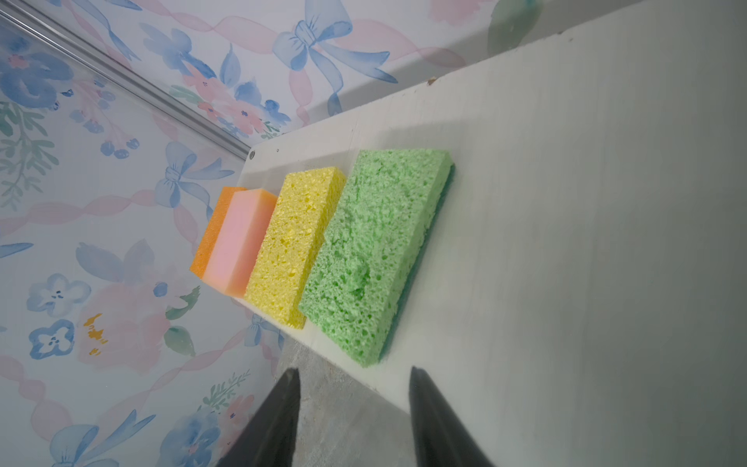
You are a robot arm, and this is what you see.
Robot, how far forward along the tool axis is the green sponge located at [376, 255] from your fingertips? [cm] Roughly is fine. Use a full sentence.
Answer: Projected onto the approach axis, the distance from the fingertips to the green sponge located at [376, 255] comes to 7 centimetres.
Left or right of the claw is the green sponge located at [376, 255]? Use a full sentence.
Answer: Relative to my fingers, the green sponge located at [376, 255] is on my right.
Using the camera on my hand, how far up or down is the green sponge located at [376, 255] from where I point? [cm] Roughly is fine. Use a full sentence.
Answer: In the gripper's frame, the green sponge located at [376, 255]'s up/down displacement from the approach line is 1 centimetre up.
